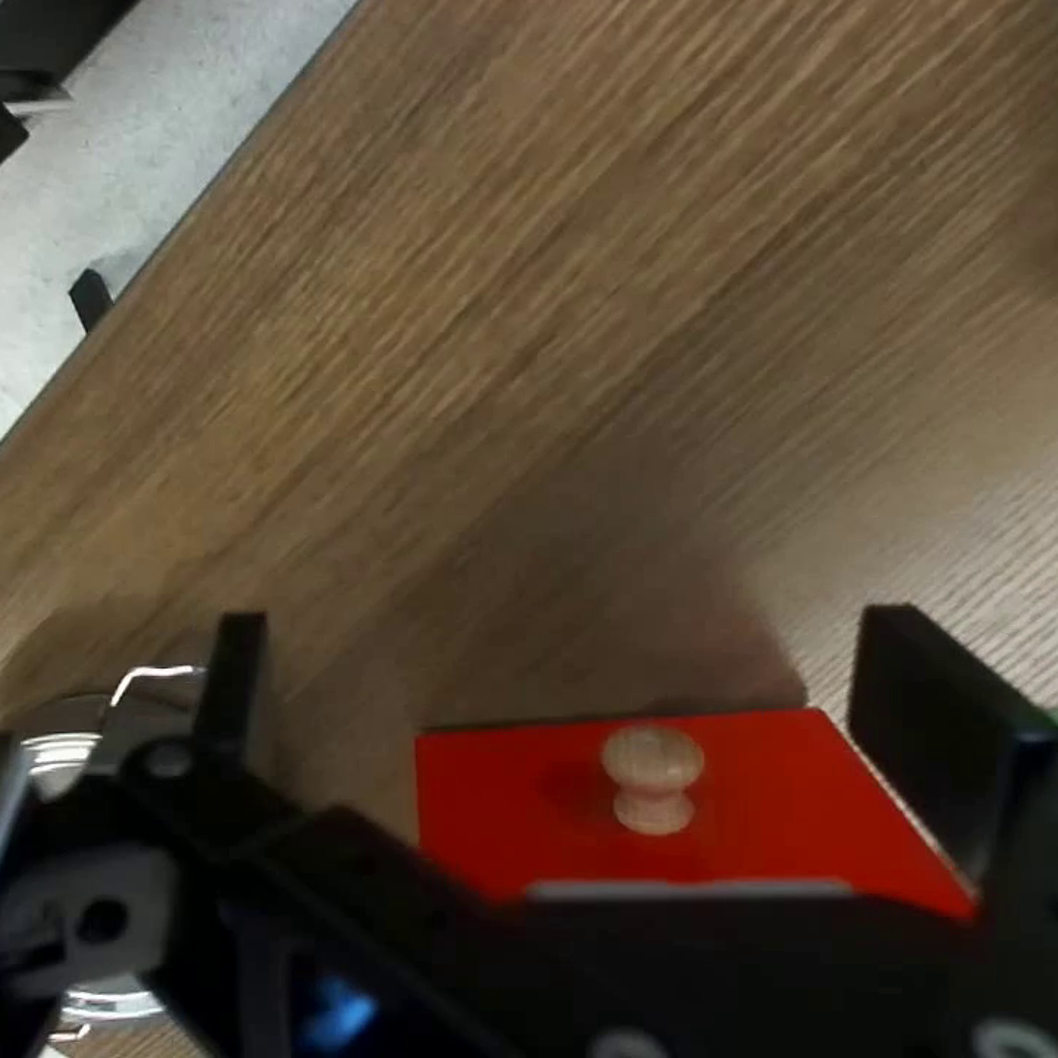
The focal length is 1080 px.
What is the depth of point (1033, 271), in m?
0.26
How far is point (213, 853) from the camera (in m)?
0.10
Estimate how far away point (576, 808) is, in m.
0.28
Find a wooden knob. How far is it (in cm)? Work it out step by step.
Position in the image: (650, 754)
Edges: (604, 769), (687, 787)
Size in pixels = √((687 − 604)² + (787 − 769)²) = 85 px
Actual size ≈ 2.2 cm
Distance from the camera = focal length × actual size / size in pixels = 1080 × 2.2 / 85 = 28.0 cm
